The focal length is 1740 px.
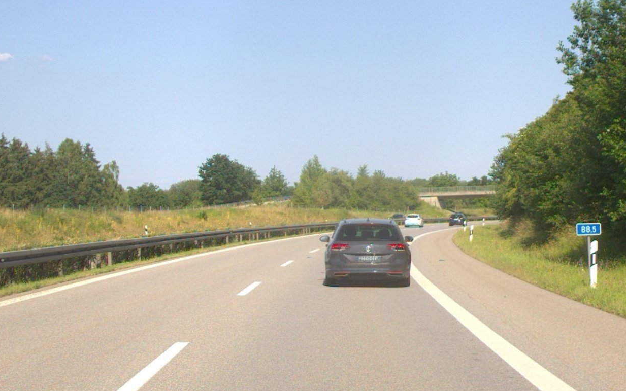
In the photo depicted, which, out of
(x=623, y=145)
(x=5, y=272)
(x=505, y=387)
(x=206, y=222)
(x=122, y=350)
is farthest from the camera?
(x=206, y=222)

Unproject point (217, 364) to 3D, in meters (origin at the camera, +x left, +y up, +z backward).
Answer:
(0.93, -1.64, -17.00)

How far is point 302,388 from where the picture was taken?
583 inches

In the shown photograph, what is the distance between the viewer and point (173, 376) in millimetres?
15712

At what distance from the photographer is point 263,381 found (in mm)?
15335

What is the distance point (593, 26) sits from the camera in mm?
48508

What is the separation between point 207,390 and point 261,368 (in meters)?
2.06

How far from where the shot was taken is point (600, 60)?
50107mm

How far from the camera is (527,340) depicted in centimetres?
1998

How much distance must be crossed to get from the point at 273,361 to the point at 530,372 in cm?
265

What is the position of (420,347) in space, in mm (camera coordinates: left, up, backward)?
(-1178, -1660, -19130)

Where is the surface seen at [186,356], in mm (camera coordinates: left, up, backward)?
(1291, -1639, -17784)

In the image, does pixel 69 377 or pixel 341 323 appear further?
pixel 341 323

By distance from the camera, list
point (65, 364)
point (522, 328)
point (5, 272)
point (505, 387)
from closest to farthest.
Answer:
point (505, 387)
point (65, 364)
point (522, 328)
point (5, 272)

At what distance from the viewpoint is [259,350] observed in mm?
18663

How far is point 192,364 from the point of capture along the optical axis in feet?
55.8

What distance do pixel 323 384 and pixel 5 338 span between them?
623 cm

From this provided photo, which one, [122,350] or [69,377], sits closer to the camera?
[69,377]

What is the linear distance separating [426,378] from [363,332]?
225 inches

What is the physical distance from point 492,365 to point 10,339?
5.98 metres

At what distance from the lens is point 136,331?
838 inches

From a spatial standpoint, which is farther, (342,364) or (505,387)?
(342,364)

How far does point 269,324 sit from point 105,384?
8.03 metres
